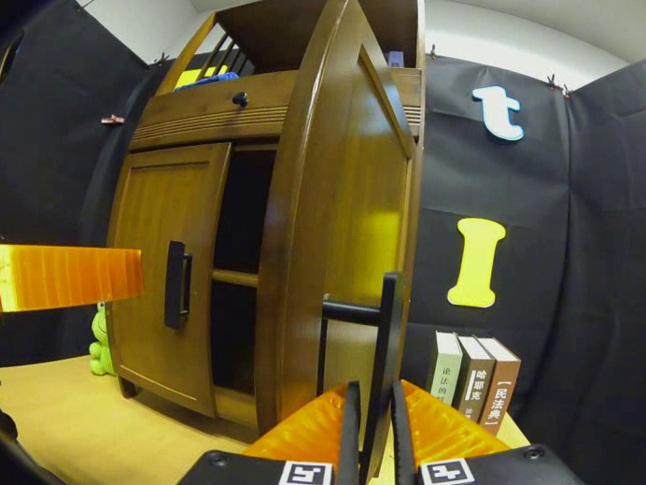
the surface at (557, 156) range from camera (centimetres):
74.6
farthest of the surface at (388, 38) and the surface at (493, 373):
surface at (388, 38)
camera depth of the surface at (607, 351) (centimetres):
46.1
